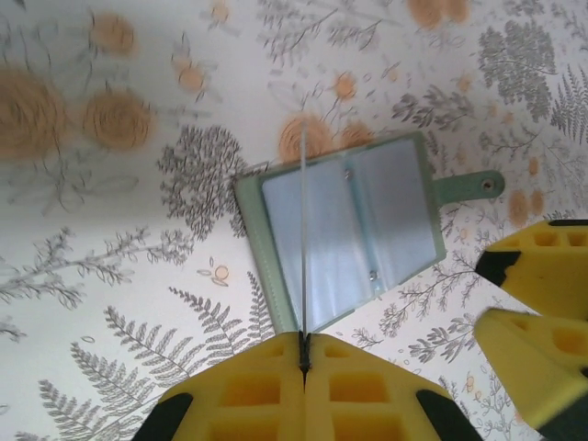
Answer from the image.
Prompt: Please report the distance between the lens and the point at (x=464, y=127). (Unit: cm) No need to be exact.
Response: Depth: 31 centimetres.

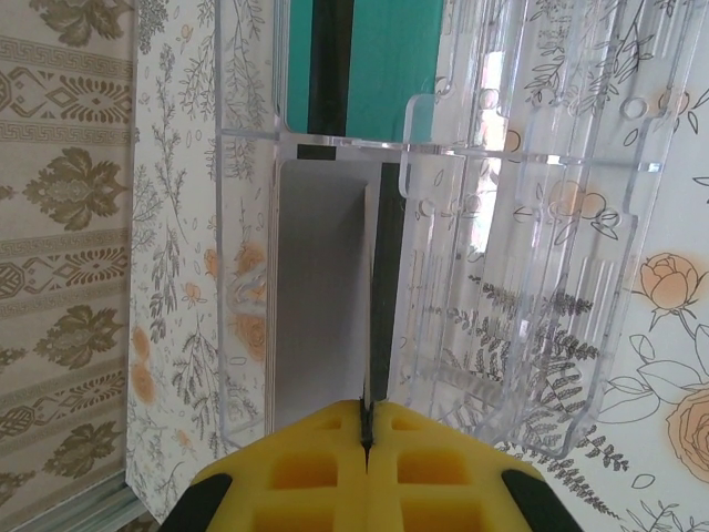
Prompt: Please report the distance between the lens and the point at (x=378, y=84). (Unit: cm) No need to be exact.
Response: Depth: 12 centimetres.

